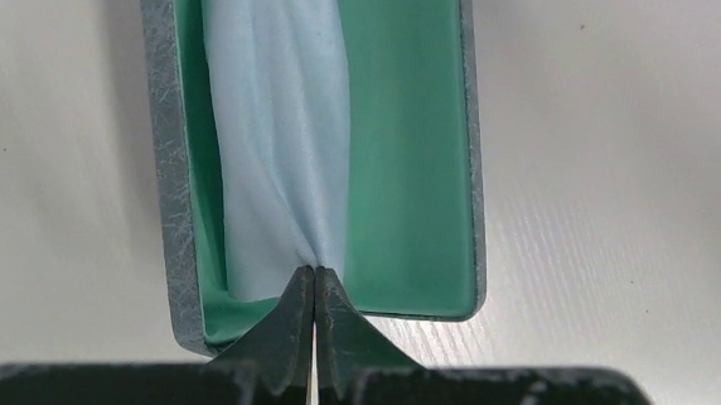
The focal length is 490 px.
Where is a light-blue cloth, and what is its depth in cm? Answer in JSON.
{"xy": [271, 18], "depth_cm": 15.4}
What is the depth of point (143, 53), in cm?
19.8
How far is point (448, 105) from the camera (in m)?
0.191
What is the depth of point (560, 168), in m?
0.242
